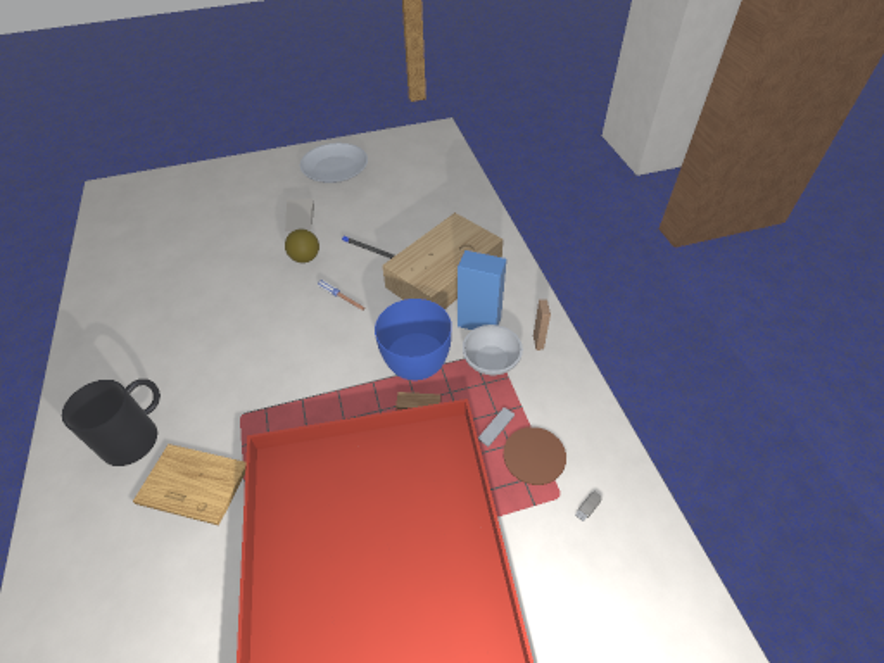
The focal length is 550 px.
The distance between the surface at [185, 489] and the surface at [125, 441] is 4 inches.
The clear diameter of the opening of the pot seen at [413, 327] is 5 inches.
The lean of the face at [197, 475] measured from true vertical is 90°.
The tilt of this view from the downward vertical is 39°.
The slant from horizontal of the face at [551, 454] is 0°.
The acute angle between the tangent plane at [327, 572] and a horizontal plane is 0°.
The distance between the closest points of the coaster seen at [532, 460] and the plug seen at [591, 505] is 2 inches.
